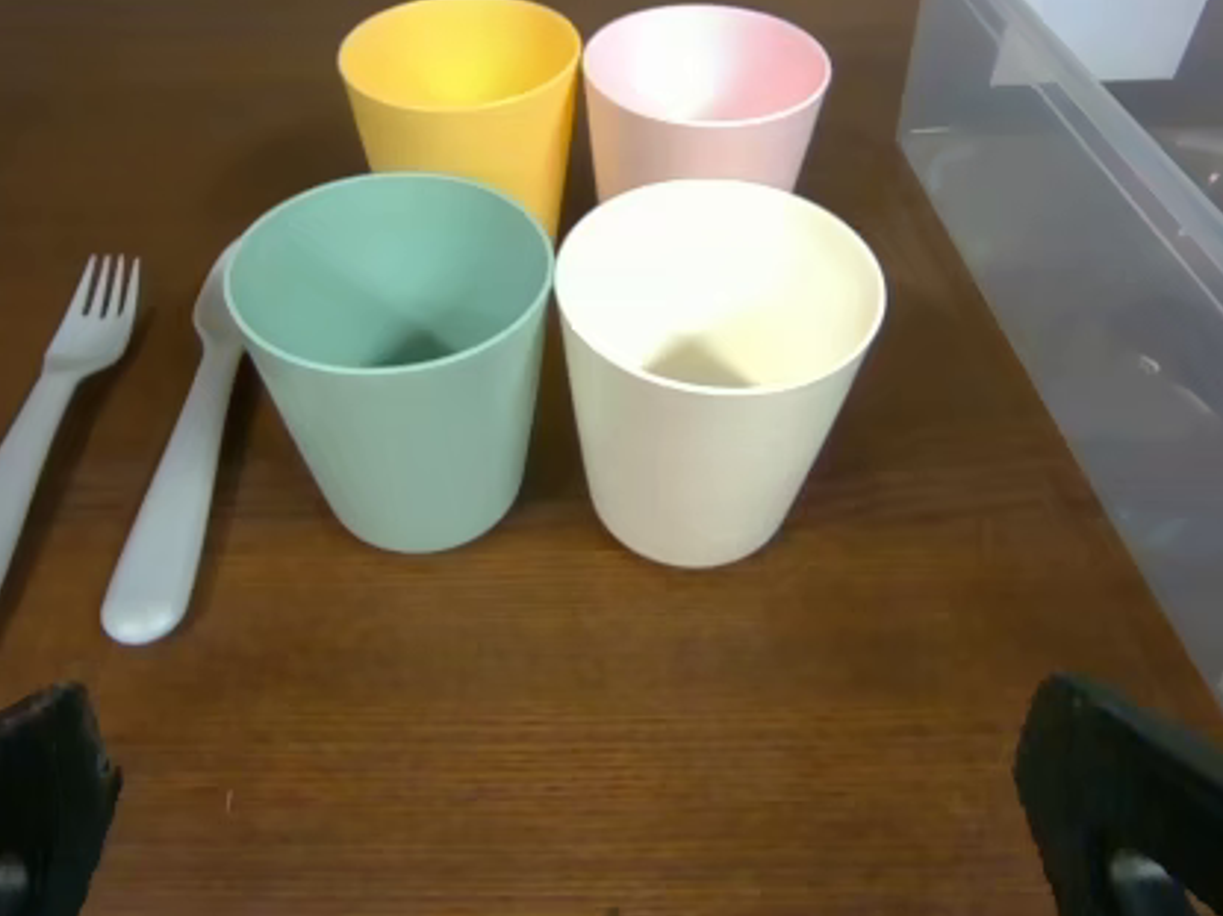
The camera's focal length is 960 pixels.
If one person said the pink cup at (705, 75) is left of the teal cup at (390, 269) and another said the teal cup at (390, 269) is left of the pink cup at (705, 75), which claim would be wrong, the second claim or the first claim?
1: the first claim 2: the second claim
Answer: 1
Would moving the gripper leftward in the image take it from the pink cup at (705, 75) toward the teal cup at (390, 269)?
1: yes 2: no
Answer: 1
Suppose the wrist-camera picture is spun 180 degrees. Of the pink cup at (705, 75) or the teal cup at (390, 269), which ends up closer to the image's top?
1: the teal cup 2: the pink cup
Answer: 1
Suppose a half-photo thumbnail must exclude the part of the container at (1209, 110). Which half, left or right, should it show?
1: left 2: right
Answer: 1
